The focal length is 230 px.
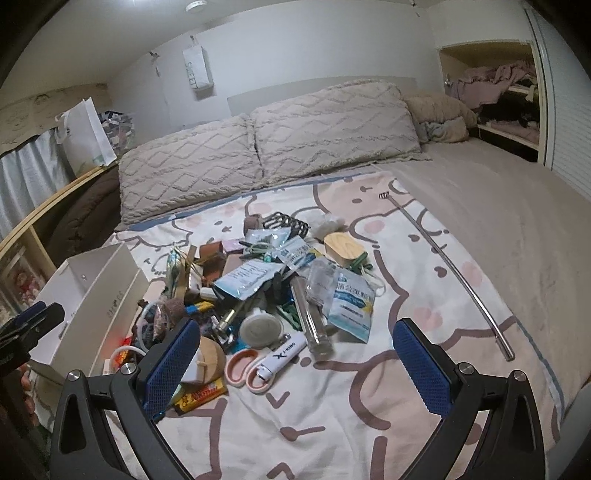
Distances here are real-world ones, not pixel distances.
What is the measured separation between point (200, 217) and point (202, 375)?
420 millimetres

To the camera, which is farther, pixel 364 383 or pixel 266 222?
pixel 266 222

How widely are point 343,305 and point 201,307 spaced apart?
0.188 m

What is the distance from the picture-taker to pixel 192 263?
1.071 ft

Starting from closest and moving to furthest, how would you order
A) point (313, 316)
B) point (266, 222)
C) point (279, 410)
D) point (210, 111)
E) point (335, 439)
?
point (335, 439) → point (279, 410) → point (313, 316) → point (266, 222) → point (210, 111)

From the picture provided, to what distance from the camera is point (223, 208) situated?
54.2 cm

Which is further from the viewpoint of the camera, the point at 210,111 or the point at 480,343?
the point at 210,111

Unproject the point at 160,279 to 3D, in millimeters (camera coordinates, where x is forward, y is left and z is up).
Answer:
(396, 274, -55)

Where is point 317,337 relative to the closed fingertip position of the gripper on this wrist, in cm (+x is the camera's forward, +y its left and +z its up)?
(8.7, -2.0, -5.0)

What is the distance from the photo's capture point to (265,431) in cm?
16.2

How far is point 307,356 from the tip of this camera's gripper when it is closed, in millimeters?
120

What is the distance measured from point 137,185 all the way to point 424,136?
1.194 m

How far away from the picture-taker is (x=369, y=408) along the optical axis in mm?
161

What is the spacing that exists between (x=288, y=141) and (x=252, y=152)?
0.459 ft

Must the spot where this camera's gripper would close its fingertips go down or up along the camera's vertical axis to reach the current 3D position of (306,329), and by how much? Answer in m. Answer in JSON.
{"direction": "down", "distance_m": 0.044}

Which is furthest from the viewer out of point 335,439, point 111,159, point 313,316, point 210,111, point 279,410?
point 210,111

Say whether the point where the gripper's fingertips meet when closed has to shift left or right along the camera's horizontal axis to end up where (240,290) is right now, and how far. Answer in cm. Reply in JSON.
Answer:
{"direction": "left", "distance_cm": 6.8}

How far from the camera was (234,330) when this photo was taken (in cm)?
25.5

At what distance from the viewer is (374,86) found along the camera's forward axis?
0.676 meters

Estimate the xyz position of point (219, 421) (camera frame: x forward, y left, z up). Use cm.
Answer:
(17.2, 7.8, -17.0)

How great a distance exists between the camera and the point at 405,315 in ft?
0.746

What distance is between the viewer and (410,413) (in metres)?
0.144

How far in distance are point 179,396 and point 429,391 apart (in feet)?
0.806

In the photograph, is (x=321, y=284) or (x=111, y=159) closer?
(x=321, y=284)

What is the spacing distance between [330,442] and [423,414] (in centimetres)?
8.5

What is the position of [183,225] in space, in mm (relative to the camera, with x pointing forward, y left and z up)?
(532, 291, 68)

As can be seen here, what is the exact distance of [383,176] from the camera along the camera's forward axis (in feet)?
1.696
